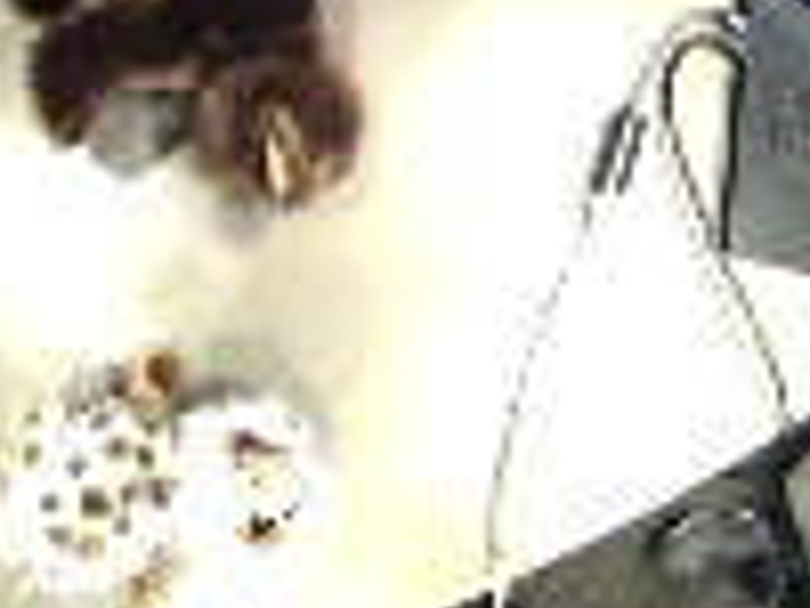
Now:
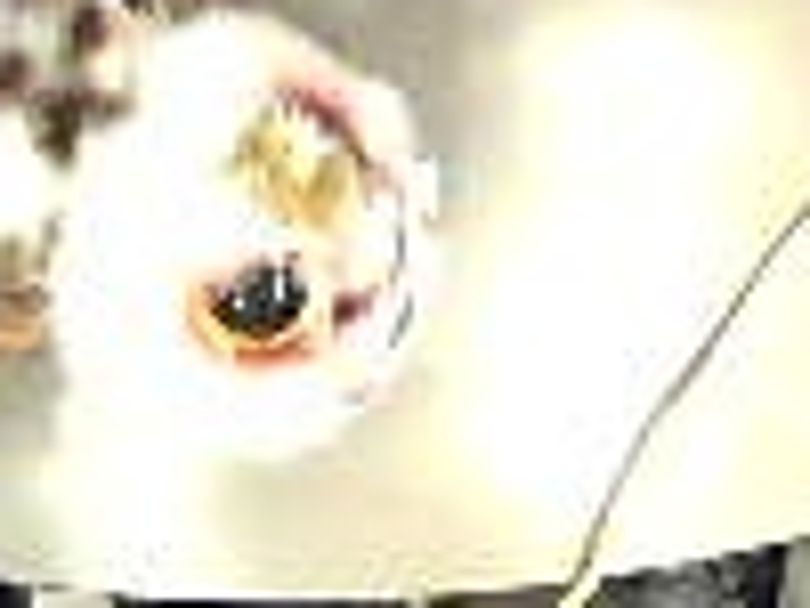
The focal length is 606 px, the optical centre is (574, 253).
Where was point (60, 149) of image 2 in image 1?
[163, 510]
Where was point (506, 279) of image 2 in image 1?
[375, 449]
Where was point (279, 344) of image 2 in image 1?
[274, 541]
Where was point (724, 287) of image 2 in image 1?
[506, 396]
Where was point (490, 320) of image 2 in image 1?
[376, 473]
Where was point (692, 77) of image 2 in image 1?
[431, 295]
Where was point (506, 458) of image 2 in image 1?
[418, 537]
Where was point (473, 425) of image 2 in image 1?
[392, 527]
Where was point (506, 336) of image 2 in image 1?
[388, 477]
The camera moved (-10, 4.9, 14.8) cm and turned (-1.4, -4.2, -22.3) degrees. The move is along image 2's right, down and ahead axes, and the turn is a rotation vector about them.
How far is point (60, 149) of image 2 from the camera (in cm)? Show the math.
Match in image 1: (163, 510)
Lens distortion: too large to triangulate
Depth ≈ 7.9 cm
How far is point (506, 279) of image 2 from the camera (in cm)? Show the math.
Match in image 1: (375, 449)
Lens distortion: too large to triangulate
Depth ≈ 18.9 cm
